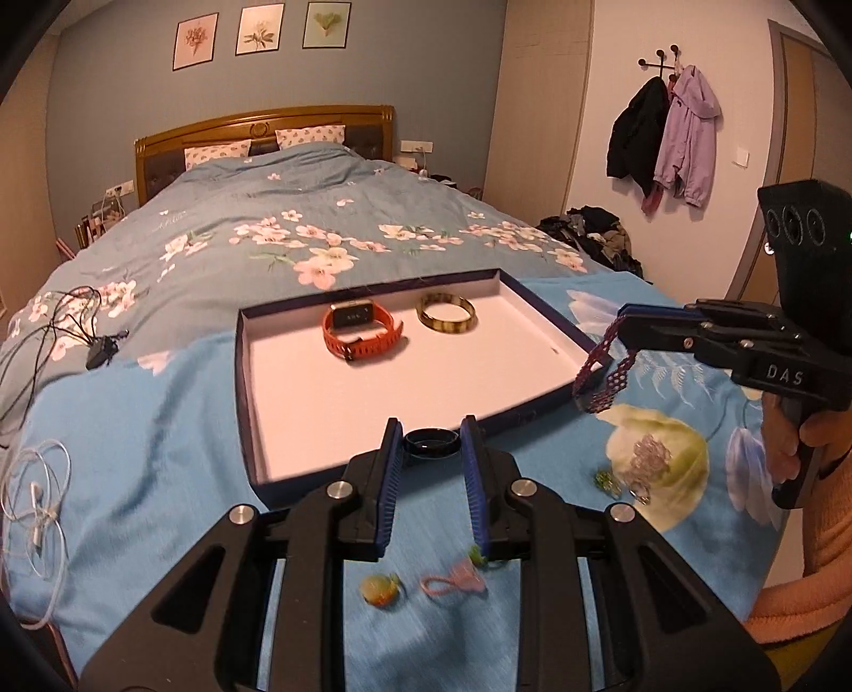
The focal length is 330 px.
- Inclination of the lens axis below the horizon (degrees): 38 deg
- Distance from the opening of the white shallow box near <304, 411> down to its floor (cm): 2.6 cm
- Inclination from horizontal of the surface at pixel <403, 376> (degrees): 1 deg
